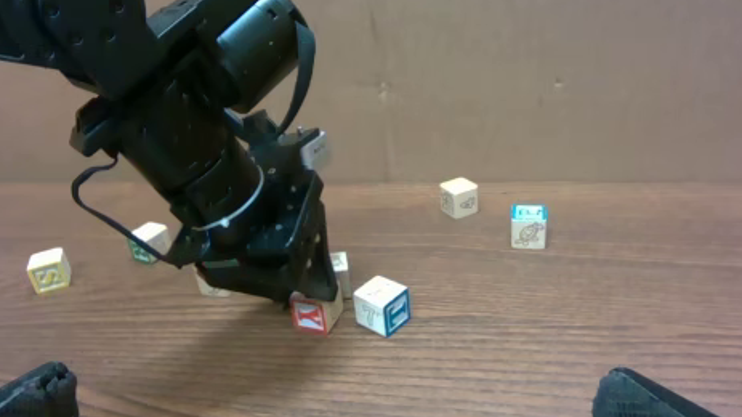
What would you say the width of the pale cube near <382, 294> is? Answer: 0.046 metres
How far back from the lens is the pale cube near <382, 294>? Answer: 0.390 metres
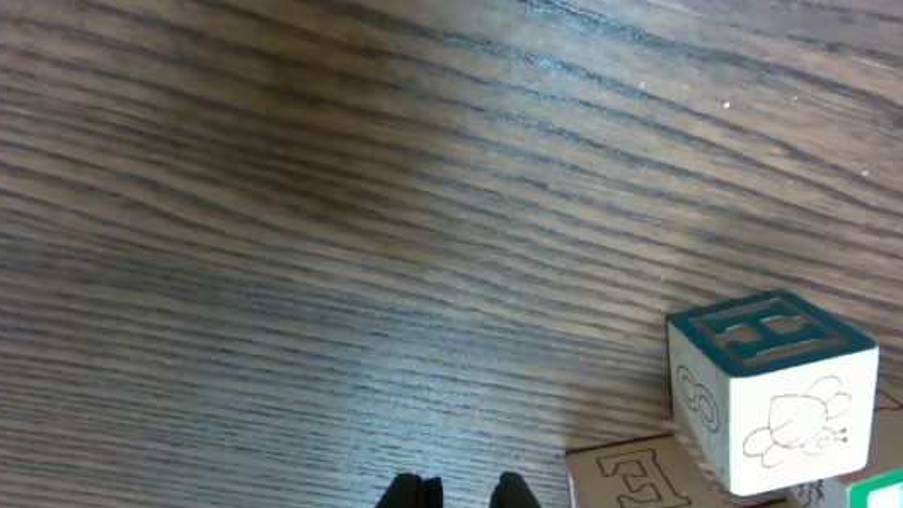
What would you say the width of the butterfly block near <774, 365> is? Answer: 0.042 metres
How far back from the lens is the butterfly block near <774, 365>? Answer: 0.107 metres
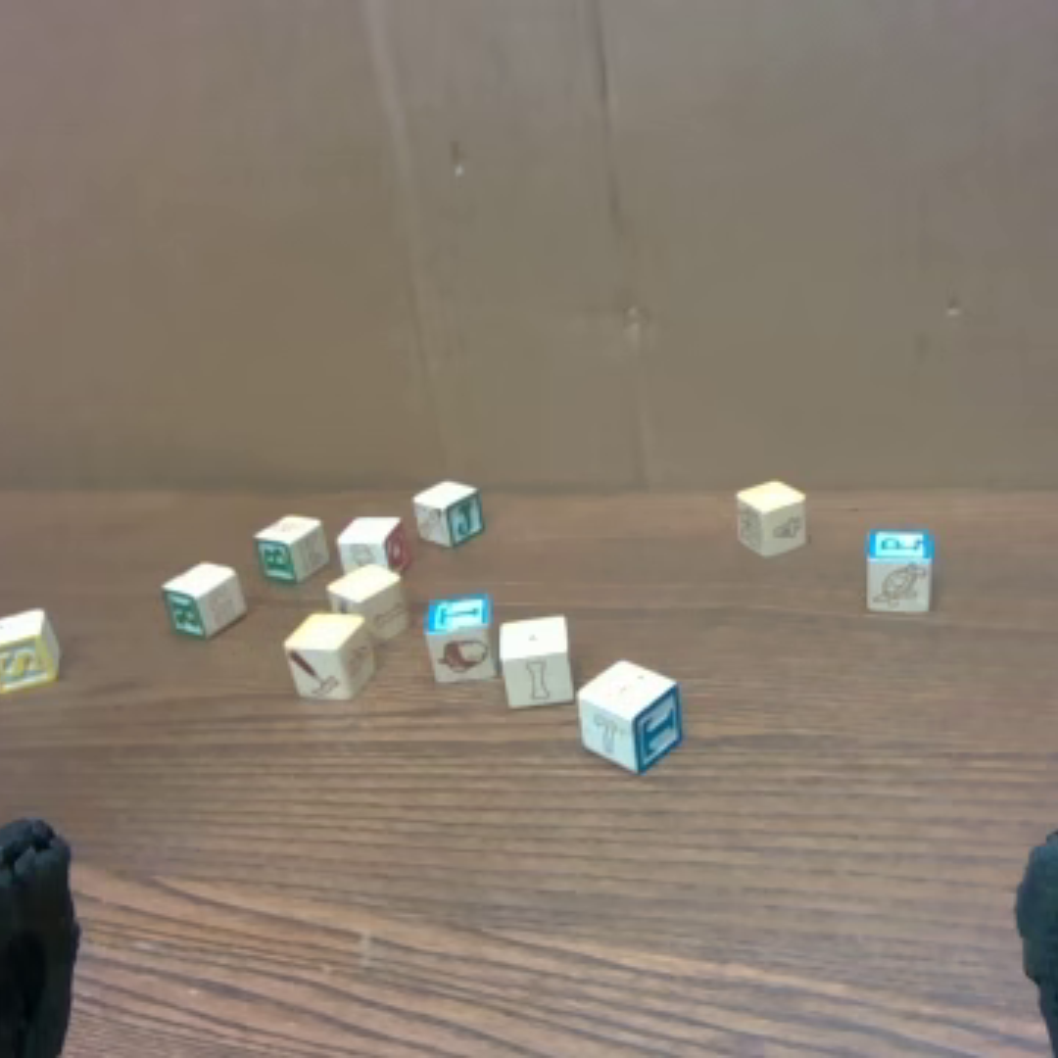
What would you say the width of the printed cube near <630, 695> is? Answer: 0.041 metres
How far back from the lens is the white cube near <533, 642>? Answer: 0.437 metres
